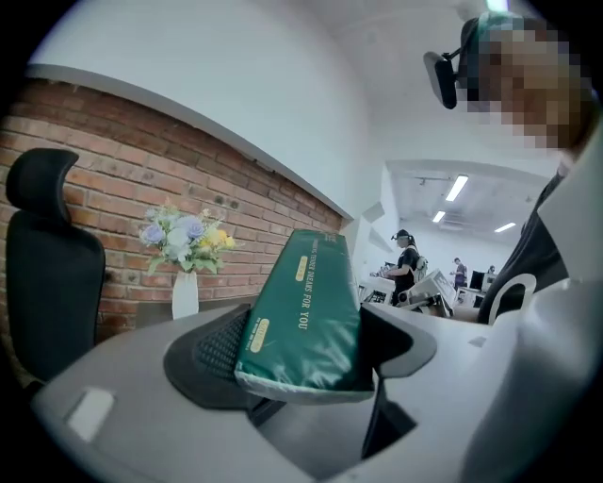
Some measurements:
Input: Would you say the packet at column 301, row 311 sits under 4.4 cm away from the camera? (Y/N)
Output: N
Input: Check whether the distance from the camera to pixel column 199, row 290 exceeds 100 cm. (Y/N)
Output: N
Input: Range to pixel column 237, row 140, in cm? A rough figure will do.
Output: 42 cm.
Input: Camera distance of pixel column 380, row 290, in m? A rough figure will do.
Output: 1.59 m, roughly.
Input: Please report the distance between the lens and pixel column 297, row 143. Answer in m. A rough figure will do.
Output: It's about 0.60 m away.
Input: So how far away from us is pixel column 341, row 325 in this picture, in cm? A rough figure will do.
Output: It's roughly 9 cm from the lens.
